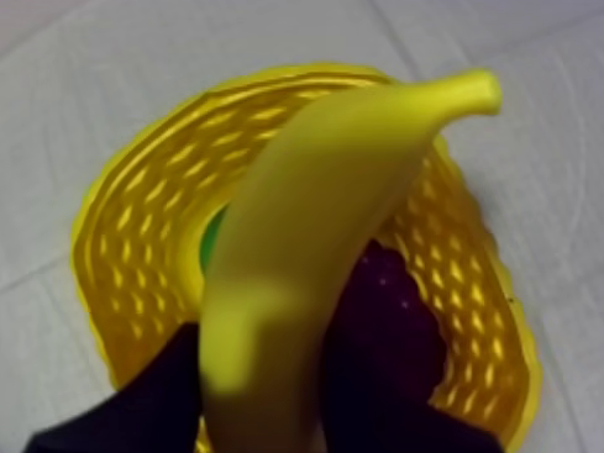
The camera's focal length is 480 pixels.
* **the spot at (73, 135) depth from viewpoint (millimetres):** 333
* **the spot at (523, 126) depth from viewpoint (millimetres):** 311
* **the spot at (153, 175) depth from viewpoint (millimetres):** 239
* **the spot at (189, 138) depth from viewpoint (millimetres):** 237
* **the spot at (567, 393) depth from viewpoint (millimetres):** 277
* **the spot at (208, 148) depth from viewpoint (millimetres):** 254
